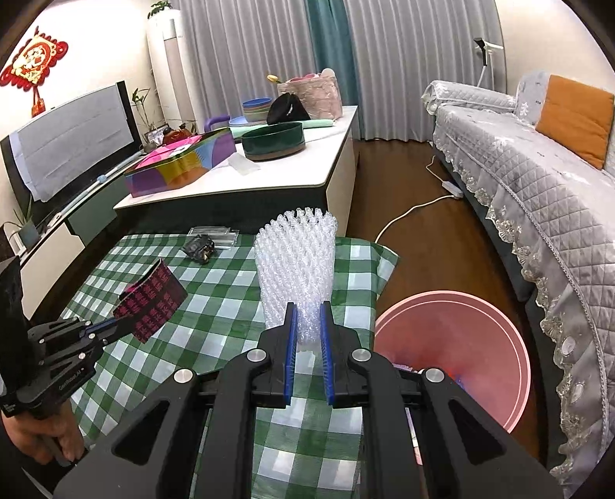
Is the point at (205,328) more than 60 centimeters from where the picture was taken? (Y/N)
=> N
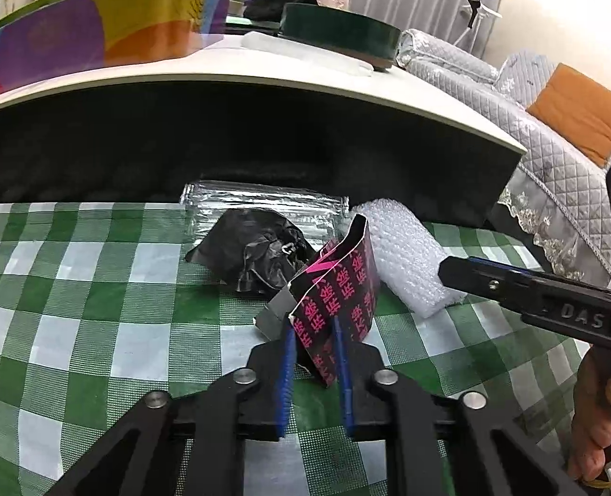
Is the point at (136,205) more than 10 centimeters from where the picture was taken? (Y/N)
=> Y
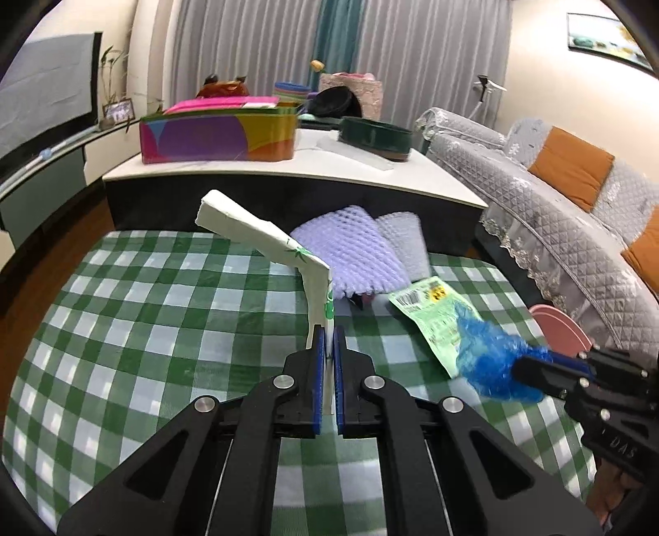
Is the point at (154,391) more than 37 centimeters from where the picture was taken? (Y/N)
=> N
